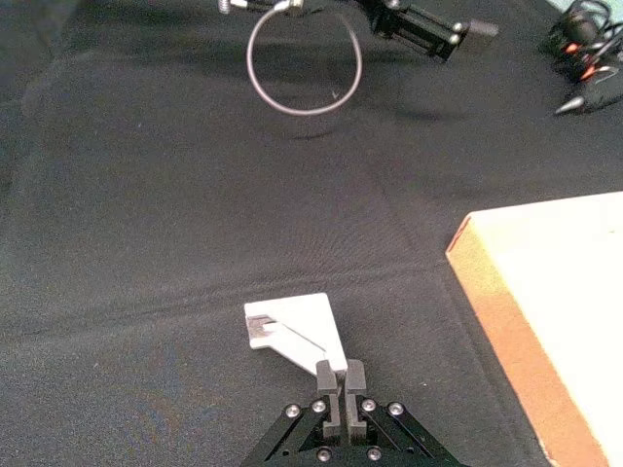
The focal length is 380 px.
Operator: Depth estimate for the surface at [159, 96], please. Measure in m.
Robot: 0.320 m
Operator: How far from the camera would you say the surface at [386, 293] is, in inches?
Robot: 8.9 in
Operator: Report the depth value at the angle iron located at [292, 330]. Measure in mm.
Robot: 163 mm
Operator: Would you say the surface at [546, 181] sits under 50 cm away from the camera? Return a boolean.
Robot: true
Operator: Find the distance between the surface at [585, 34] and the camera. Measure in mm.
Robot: 380 mm
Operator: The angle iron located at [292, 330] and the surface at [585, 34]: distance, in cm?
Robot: 43.0 cm
